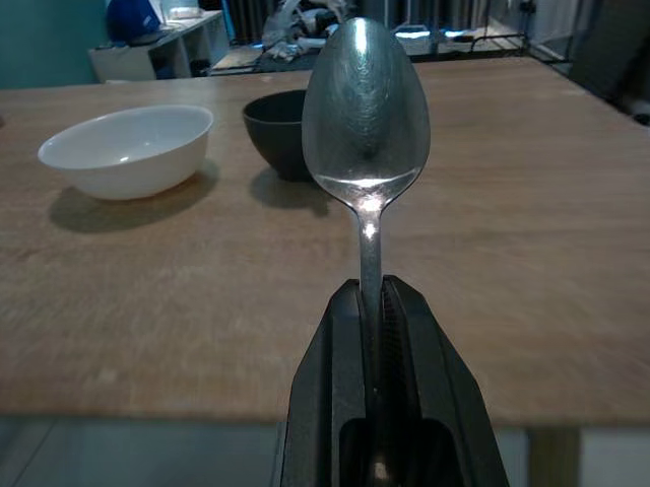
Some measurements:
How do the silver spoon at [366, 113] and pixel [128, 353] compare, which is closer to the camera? silver spoon at [366, 113]
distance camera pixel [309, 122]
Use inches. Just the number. 5.3
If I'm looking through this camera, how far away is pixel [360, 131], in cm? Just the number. 12.4
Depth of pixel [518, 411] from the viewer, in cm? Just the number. 19.4
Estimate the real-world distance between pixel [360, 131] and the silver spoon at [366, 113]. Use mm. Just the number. 6
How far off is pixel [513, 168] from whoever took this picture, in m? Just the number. 0.396
